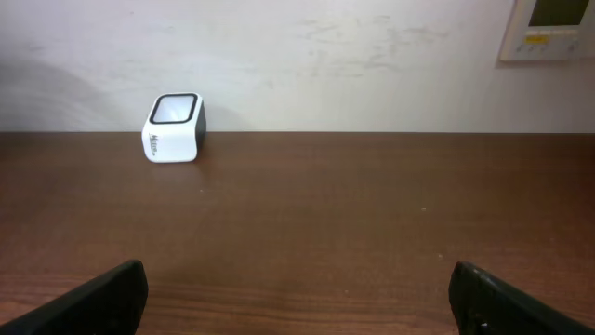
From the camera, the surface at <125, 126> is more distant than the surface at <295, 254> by 32.2 centimetres.
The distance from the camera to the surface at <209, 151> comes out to 56.0 centimetres.
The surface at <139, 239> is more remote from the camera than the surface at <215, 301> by 7.6 centimetres.
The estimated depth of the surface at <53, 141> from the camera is 61.4 centimetres.
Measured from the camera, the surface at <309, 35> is 54.1 centimetres away.
